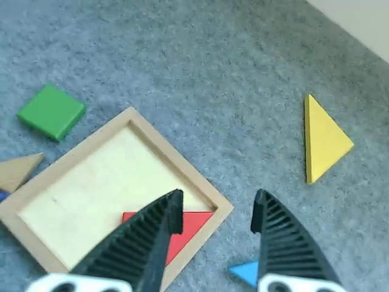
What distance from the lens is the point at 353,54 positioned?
325mm

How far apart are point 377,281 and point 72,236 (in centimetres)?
24.7

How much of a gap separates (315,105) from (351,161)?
65 millimetres

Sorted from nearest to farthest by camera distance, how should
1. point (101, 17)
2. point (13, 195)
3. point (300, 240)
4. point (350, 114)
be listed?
1. point (300, 240)
2. point (13, 195)
3. point (101, 17)
4. point (350, 114)

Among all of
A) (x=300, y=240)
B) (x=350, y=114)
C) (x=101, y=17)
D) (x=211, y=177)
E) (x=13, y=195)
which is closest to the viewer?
(x=300, y=240)

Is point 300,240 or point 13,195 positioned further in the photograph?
point 13,195

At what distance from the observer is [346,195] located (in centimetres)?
25.5

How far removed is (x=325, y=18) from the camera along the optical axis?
0.337 m

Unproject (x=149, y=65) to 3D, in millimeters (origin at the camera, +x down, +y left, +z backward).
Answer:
(-75, 48, -256)

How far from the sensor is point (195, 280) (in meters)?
0.200

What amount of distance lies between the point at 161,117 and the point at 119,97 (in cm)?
4.0

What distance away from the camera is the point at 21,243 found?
0.183 meters

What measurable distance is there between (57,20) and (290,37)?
0.789 ft

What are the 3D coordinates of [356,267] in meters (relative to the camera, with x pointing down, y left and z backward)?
(0.102, -0.130, -0.231)

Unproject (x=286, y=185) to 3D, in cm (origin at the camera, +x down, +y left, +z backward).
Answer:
(3.5, -7.5, -24.4)

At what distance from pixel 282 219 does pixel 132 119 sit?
15.8cm

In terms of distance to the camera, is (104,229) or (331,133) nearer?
(104,229)

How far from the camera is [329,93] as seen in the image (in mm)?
294

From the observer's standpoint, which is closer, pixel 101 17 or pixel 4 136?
pixel 4 136

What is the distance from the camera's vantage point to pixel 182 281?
198 millimetres

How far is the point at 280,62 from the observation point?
29.5cm

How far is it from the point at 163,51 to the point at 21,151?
0.490ft

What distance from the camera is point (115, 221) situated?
20.0 centimetres
